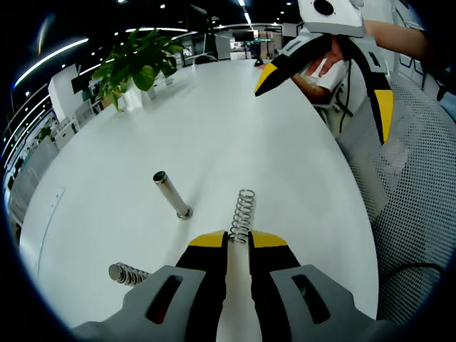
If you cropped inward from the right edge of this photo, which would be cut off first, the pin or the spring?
the spring

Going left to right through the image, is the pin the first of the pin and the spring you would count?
yes

